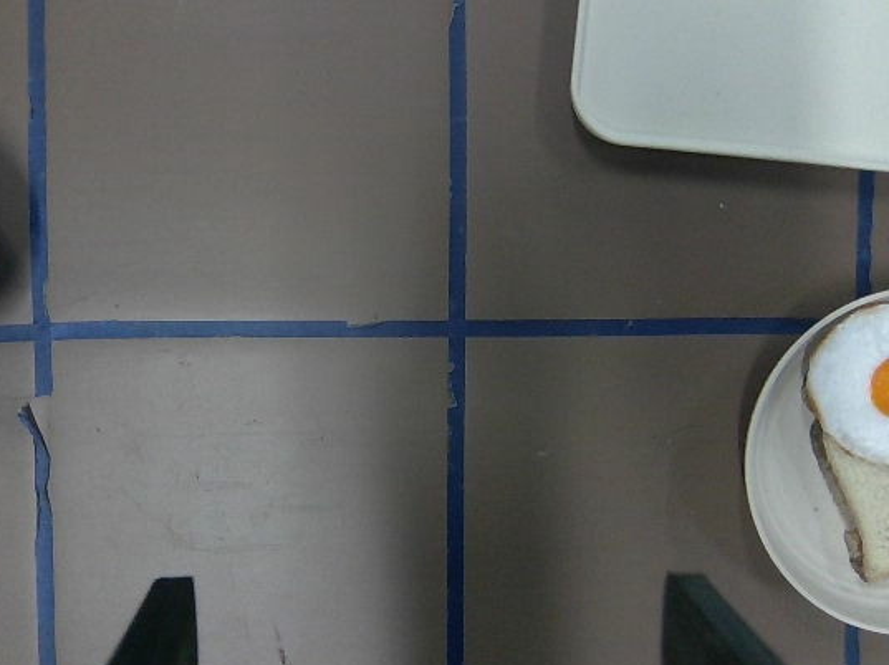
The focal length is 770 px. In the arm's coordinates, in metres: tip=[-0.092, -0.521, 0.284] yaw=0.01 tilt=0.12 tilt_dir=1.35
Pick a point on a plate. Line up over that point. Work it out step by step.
Plate: at (798, 520)
Spot straight below the gripper: (376, 422)
Gap right in the image ~ 0.246 m
Gap up in the image ~ -0.061 m
Image right, in the arm's axes = (cos(yaw), sin(yaw)) = (cos(0.01), sin(0.01)) = (1.000, 0.010)
Image up, in the arm's axes = (-sin(yaw), cos(yaw)) = (-0.010, 1.000)
Move = gap right * image right + gap up * image up = 0.246 * (1.000, 0.010) + (-0.061) * (-0.010, 1.000) = (0.247, -0.059) m
Goal = tip + move = (-0.092, -0.521) + (0.247, -0.059) = (0.155, -0.580) m
Distance to move = sqrt(0.247**2 + (-0.059)**2) = 0.254 m
Lined up before the move (within 0.02 m)? 0.254 >= 0.02, so no
